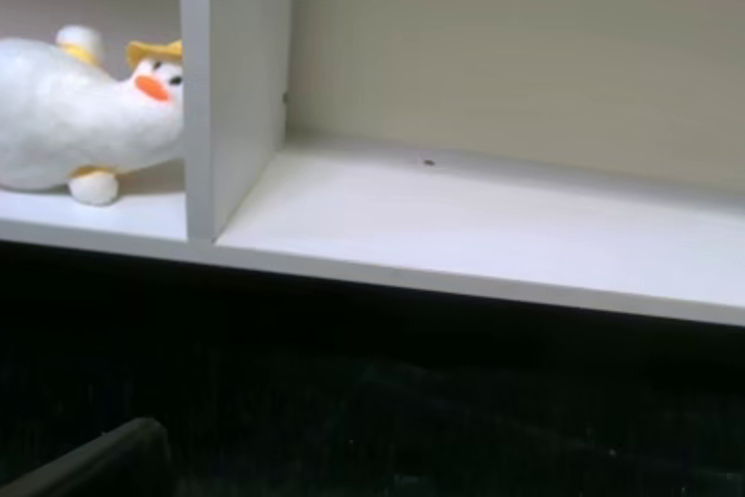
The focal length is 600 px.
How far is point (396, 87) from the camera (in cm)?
46.9
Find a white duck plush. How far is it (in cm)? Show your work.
Position in the image: (63, 126)
Edges: (64, 185), (70, 29)
Apparent span = sqrt((70 - 64)^2 + (185 - 29)^2) = 156 px
Physical span: about 8.1 cm
Distance from the camera = focal length * physical span / apparent span = 600 * 8.1 / 156 = 31.2 cm
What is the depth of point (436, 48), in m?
0.456
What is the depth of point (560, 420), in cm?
37.0
